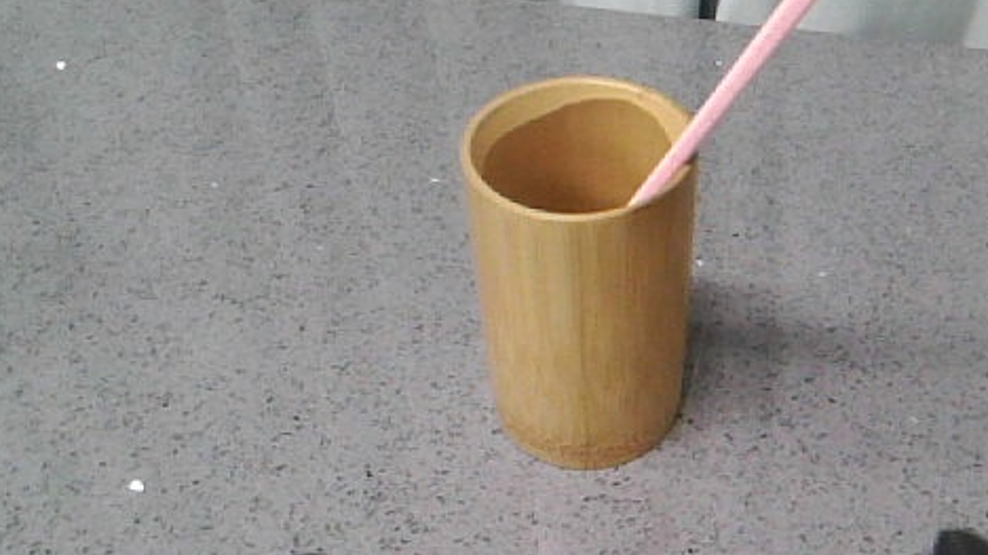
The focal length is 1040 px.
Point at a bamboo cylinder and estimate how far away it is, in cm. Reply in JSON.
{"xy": [581, 275], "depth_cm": 33.3}
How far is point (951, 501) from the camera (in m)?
0.404
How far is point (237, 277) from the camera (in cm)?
48.9
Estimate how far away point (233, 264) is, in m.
0.495
